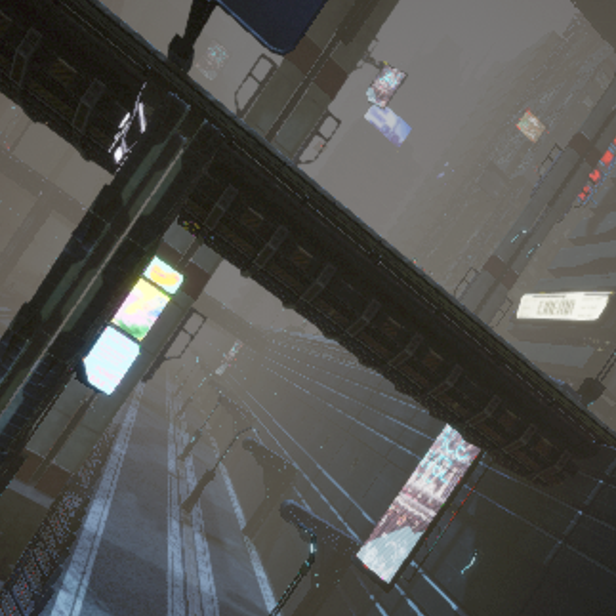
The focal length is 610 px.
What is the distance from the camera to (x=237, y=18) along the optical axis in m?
11.5

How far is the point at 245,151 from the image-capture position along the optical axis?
13.7 m

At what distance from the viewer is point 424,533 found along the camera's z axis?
19.0 m

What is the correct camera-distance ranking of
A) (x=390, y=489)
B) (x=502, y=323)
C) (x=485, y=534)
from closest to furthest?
(x=485, y=534)
(x=390, y=489)
(x=502, y=323)

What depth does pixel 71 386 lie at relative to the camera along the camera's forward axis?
22340mm

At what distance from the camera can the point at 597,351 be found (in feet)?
126

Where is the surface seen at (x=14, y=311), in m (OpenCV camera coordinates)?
(-28.53, 0.88, 61.55)

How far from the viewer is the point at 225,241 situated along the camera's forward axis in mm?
14357

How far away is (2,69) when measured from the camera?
13371 millimetres

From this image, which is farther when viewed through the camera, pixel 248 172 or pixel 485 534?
pixel 485 534

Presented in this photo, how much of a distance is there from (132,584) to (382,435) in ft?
43.5

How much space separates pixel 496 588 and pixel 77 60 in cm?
1592

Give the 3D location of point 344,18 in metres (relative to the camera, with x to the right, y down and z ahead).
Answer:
(1.38, -10.11, 24.45)

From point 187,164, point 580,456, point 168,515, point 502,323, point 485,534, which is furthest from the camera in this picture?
point 502,323

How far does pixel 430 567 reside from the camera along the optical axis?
18608 millimetres

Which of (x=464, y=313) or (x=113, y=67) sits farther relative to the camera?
(x=464, y=313)

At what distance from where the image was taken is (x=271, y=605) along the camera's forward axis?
82.9 feet

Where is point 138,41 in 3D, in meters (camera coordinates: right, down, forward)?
(-3.08, -4.72, 12.48)

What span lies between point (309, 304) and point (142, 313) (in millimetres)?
3820

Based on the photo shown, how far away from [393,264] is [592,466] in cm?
760

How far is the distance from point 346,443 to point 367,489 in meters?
5.62

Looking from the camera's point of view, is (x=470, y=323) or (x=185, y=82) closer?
(x=185, y=82)

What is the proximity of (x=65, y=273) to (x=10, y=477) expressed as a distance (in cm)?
730
